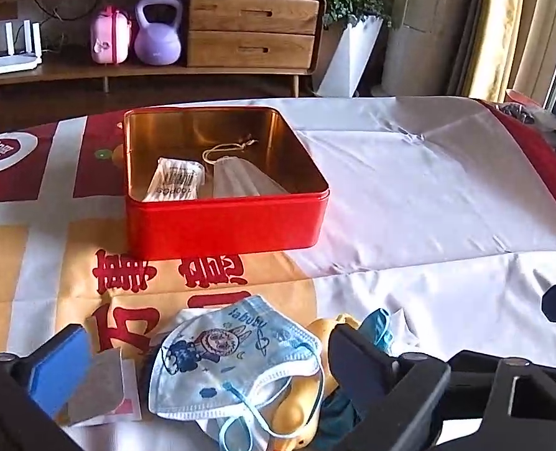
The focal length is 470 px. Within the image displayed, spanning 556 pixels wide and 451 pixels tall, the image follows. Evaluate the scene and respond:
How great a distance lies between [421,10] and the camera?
5.555 ft

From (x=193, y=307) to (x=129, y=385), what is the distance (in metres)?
0.087

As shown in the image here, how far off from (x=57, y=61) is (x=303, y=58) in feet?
3.133

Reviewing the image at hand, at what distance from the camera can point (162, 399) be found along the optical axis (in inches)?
10.14

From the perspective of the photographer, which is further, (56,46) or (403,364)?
(56,46)

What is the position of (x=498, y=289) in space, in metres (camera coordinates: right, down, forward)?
(0.220, 0.063, 0.422)

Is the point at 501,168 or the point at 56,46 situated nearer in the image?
the point at 501,168

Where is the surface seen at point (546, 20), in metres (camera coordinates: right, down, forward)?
(1.115, -0.800, 1.518)

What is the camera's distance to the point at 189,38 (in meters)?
1.552

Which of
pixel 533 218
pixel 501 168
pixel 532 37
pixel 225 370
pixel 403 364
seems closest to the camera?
pixel 403 364

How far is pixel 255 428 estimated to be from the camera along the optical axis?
264 mm

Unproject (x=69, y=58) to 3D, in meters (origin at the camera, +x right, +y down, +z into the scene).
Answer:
(-0.788, -0.655, 1.589)

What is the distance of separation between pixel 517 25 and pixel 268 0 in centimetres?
98.3

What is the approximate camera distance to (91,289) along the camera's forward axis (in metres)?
0.349

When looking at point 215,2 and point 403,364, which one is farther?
point 215,2

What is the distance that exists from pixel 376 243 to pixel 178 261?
19.4 centimetres

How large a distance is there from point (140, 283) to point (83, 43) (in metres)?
1.677

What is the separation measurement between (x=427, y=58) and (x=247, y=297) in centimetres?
175.3

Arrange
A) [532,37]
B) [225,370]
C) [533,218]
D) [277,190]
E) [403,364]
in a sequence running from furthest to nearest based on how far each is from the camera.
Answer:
1. [532,37]
2. [533,218]
3. [277,190]
4. [225,370]
5. [403,364]

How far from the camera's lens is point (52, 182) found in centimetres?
45.5

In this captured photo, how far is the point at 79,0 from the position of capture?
5.299ft

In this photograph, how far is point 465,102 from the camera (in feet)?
2.249

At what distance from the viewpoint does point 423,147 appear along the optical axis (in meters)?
0.641
